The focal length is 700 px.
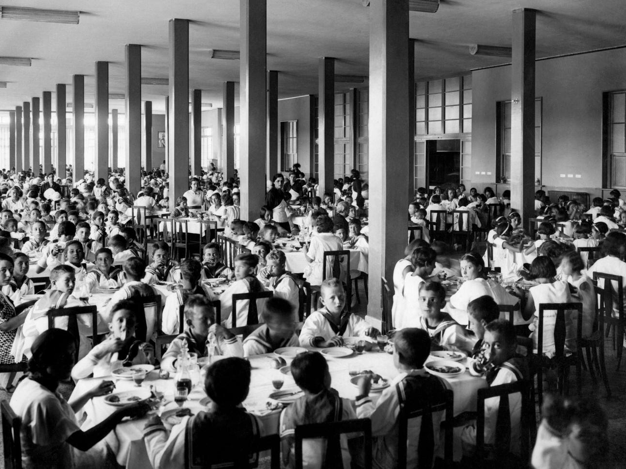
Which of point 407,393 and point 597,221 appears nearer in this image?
point 407,393

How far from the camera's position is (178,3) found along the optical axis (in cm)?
1044

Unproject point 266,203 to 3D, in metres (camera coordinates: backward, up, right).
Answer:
(-10.30, 0.46, -0.69)

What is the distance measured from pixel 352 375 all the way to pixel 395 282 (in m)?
2.32

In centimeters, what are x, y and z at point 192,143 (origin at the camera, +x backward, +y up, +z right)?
(-2027, 265, -352)

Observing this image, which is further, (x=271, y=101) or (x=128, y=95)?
(x=271, y=101)

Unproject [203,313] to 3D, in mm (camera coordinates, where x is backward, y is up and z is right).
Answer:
(-3675, -416, -579)

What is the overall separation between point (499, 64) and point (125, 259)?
1218 centimetres

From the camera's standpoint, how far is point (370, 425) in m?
2.41

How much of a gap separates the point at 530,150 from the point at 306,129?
13.5 meters

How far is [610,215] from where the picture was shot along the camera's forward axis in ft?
29.8

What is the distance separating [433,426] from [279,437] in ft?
2.49

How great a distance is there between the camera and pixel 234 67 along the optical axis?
56.1 ft

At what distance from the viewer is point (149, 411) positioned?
9.34ft

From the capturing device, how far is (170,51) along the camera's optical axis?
1169cm

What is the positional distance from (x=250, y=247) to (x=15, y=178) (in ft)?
57.9

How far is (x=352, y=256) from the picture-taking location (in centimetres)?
776

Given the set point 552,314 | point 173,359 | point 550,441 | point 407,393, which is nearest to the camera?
point 550,441

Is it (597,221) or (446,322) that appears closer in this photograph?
(446,322)

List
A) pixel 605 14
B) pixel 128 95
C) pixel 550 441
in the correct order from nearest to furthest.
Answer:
1. pixel 550 441
2. pixel 605 14
3. pixel 128 95

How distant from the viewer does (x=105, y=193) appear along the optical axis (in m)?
14.3

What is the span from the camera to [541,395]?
4.03 metres

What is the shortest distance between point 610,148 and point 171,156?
28.4 ft
